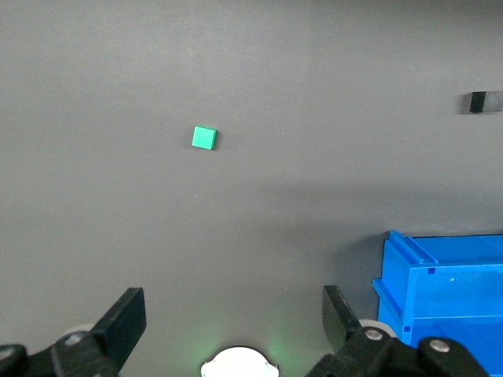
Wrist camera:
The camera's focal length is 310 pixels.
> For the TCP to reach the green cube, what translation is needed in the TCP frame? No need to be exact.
8 cm to the left, then 13 cm up, then 41 cm forward
